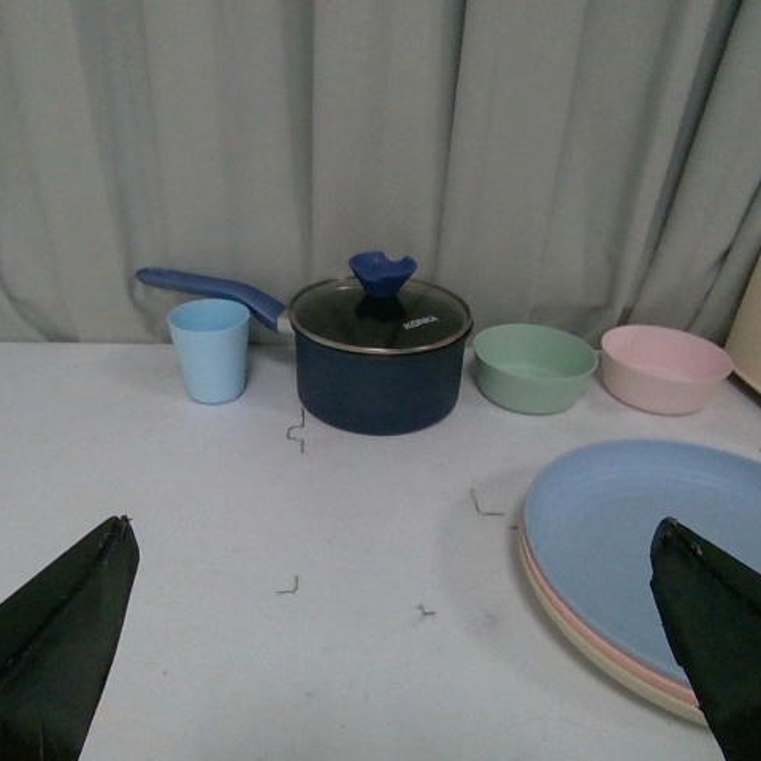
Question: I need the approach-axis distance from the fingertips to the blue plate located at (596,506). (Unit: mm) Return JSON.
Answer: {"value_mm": 293}

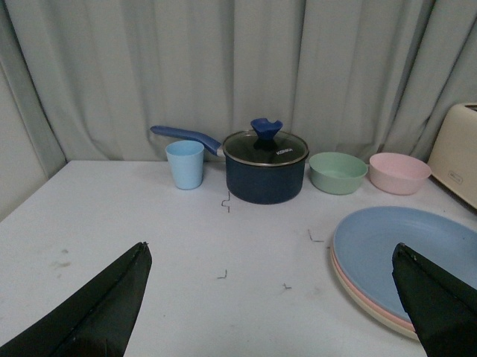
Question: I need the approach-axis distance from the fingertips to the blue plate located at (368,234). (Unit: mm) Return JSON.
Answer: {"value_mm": 300}

